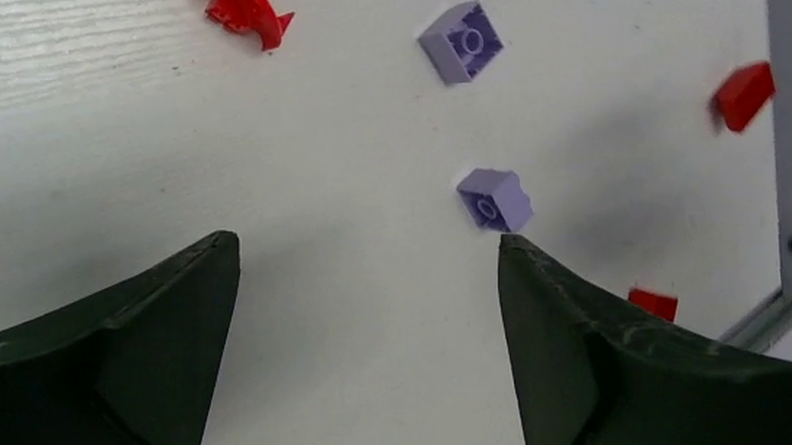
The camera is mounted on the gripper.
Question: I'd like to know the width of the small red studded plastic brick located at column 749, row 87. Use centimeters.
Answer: 3.7cm

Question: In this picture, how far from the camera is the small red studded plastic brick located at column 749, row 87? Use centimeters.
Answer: 46.6cm

